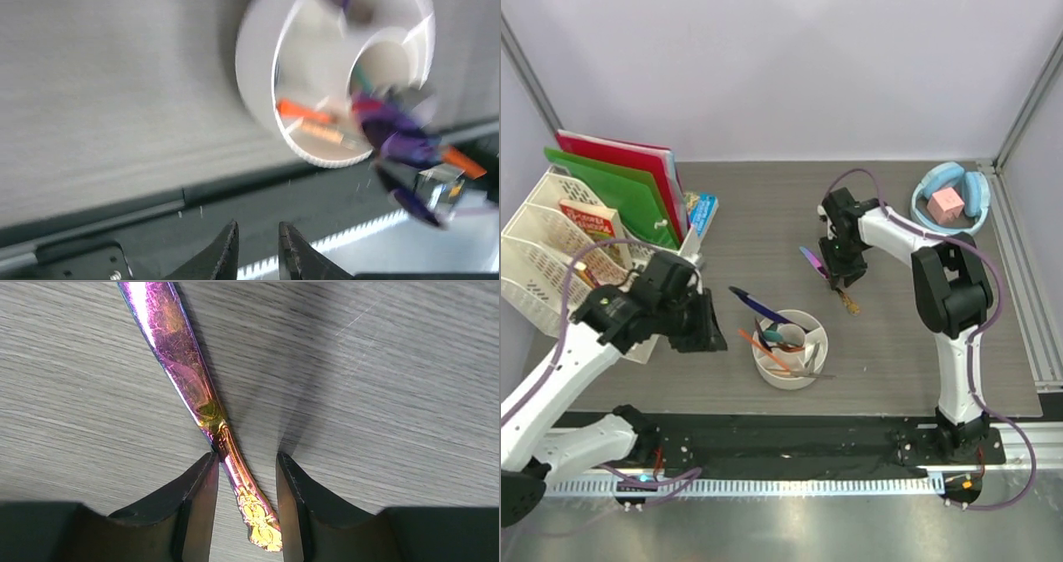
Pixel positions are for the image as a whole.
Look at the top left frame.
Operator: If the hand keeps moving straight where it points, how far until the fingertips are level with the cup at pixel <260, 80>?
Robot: 12.9 cm
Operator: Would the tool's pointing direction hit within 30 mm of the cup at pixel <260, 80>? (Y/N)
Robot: Y
